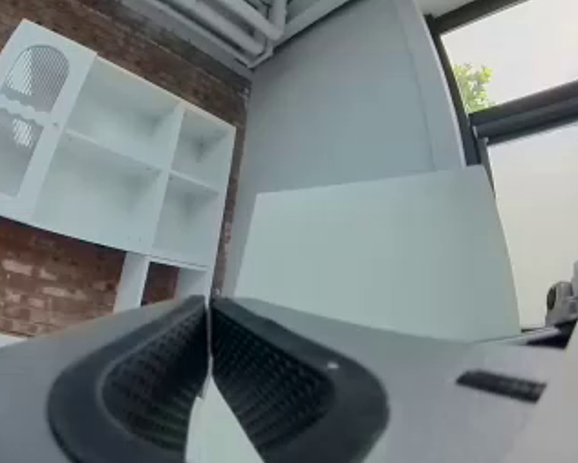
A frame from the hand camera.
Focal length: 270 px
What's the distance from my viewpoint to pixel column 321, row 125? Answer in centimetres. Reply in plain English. Relative to the camera, pixel column 321, row 125 sits at a depth of 139.0 centimetres.
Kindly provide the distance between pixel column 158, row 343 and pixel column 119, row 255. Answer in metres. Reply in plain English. The real-world distance between pixel column 158, row 343 and pixel column 119, row 255 is approximately 1.212 metres.
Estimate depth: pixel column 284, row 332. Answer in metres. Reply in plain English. From where the picture was taken, pixel column 284, row 332 is about 0.091 metres away.
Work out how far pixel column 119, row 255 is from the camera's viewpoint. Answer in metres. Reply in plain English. Pixel column 119, row 255 sits 1.074 metres from the camera.
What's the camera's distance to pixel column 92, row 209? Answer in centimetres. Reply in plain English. Pixel column 92, row 209 is at a depth of 92.3 centimetres.
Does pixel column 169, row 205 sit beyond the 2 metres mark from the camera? no
